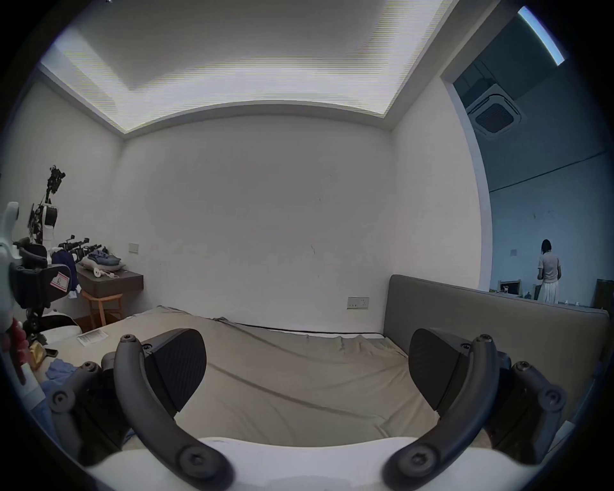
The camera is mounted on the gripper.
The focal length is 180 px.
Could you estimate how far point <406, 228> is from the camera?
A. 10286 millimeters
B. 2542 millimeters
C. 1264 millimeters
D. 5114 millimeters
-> C
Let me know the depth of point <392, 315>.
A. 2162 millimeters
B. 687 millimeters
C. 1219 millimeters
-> C
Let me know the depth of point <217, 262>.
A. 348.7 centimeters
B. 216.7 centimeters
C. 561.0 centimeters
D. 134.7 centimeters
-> D
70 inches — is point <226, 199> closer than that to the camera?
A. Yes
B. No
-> A
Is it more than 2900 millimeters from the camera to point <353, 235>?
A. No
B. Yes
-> A
